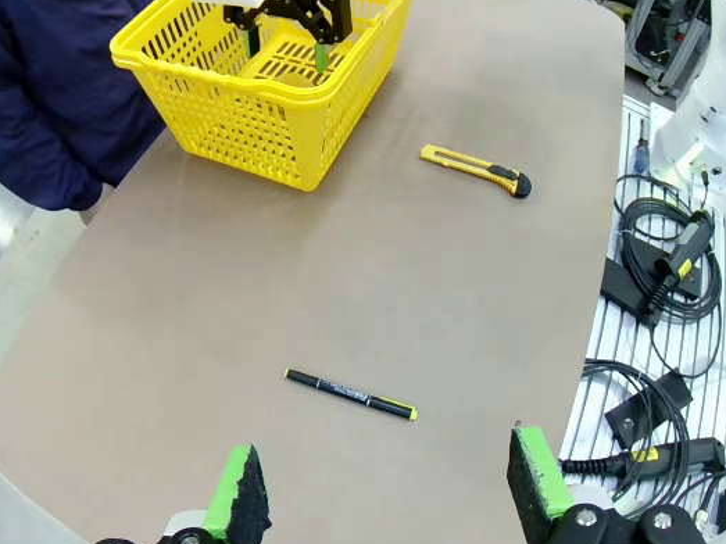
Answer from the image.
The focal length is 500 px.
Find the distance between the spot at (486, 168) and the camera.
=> Roughly 614 millimetres
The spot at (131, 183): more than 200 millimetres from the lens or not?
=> Yes
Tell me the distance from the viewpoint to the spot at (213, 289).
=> Roughly 526 millimetres
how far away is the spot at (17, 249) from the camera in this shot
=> Roughly 1566 millimetres
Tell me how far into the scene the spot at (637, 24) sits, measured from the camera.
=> Roughly 1861 millimetres
